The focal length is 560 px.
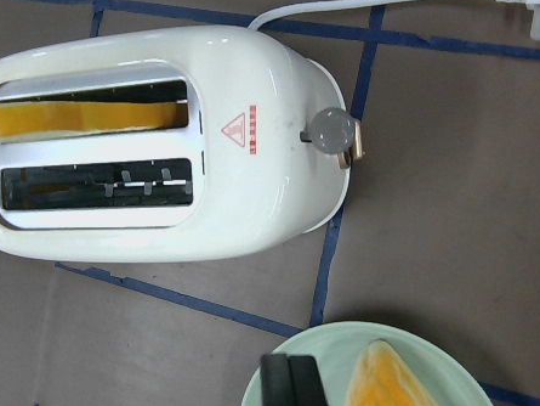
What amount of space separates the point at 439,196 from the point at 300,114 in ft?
0.55

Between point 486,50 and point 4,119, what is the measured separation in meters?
0.32

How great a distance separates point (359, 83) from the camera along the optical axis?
428 mm

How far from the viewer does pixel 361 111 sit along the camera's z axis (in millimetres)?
430

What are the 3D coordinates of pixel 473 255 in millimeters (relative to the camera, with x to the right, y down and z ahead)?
(146, 38, 414)

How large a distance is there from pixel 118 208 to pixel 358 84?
21.0cm

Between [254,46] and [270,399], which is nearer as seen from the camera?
[270,399]

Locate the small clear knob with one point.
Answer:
(330, 129)

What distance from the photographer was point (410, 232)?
1.397ft

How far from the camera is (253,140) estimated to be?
11.33 inches

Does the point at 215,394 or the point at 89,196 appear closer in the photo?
the point at 89,196

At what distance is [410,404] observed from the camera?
40.1cm

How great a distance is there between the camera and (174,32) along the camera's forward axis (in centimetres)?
30.1

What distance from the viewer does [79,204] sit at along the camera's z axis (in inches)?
13.17

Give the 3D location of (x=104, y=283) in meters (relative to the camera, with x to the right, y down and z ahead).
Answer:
(-0.149, 0.073, 0.507)

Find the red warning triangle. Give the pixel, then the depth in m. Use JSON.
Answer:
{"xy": [236, 124], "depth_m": 0.290}

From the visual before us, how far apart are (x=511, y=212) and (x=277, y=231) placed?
0.648 ft

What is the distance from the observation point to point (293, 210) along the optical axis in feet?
0.97

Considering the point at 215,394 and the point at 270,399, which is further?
the point at 215,394
